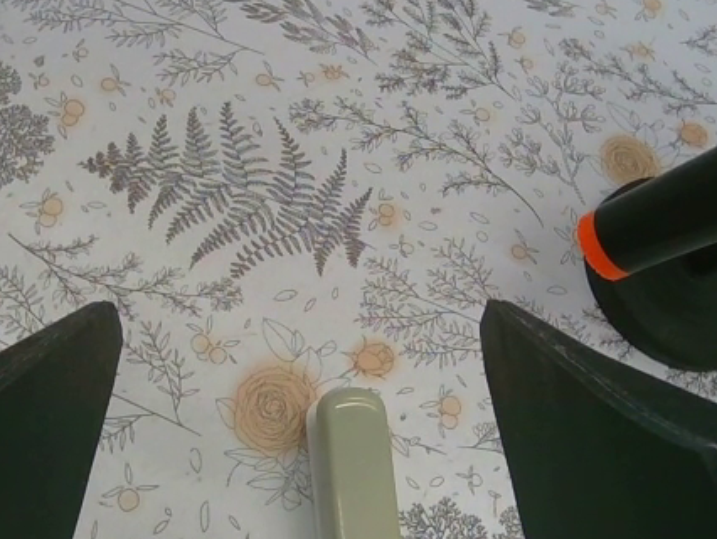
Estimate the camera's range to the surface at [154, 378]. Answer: 31.2 centimetres or so.
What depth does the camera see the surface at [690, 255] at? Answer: About 37.6 centimetres from the camera.
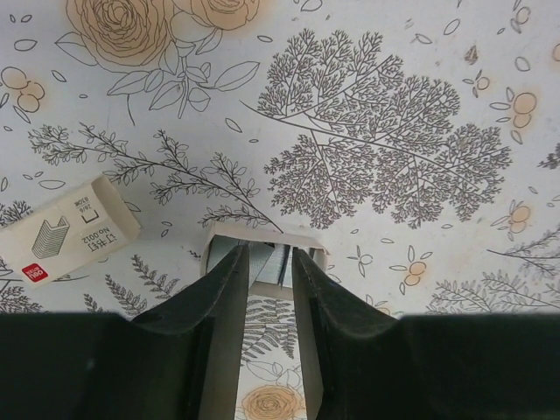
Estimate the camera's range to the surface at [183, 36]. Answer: 13.5 centimetres or so.
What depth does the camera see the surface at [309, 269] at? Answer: About 11.2 centimetres from the camera.
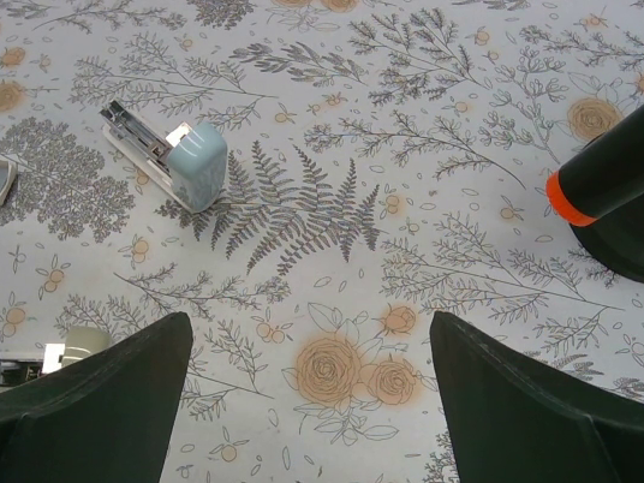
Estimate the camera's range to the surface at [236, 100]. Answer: 36.5 centimetres or so.
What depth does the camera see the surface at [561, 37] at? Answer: About 37.6 centimetres from the camera.
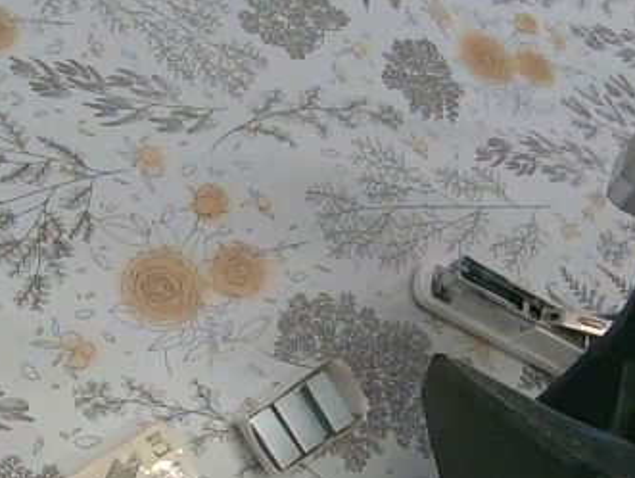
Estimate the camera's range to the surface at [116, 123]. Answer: 37.8 centimetres or so.
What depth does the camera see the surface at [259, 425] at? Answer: About 33.2 centimetres from the camera.
